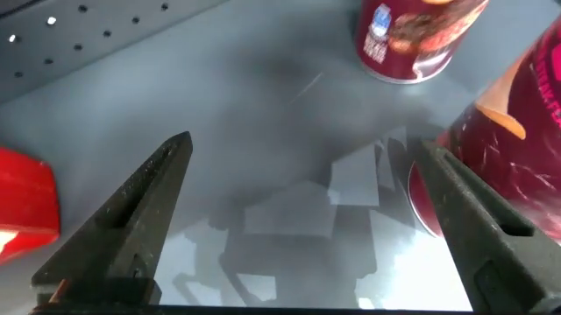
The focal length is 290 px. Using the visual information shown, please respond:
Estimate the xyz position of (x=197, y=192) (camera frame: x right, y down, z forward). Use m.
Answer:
(-0.051, 0.019, 0.177)

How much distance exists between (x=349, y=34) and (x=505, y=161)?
151 mm

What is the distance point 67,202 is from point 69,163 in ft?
0.090

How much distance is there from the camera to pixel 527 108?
82 millimetres

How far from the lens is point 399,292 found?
149 mm

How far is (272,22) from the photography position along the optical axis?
0.219 metres

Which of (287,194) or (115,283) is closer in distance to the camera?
(115,283)

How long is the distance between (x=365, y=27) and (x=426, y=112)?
6.6 cm

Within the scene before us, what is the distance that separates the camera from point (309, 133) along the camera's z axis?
0.607 ft

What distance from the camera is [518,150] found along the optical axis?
87 millimetres

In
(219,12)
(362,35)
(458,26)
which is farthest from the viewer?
(219,12)

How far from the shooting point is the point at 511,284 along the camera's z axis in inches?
2.80

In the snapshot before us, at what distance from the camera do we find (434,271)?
5.96 inches

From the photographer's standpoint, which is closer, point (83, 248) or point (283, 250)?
point (83, 248)

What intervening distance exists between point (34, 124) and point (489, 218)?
27.5 cm

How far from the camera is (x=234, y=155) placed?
0.184 metres

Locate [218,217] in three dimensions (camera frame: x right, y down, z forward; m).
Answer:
(-0.037, 0.034, 0.170)

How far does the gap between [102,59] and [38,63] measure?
41 mm

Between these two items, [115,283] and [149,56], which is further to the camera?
[149,56]

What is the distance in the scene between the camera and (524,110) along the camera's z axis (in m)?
0.083

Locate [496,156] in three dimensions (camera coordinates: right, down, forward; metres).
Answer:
(0.073, -0.001, 0.097)

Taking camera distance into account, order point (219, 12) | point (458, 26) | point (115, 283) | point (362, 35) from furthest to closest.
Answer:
1. point (219, 12)
2. point (362, 35)
3. point (458, 26)
4. point (115, 283)

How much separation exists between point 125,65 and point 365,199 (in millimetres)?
200
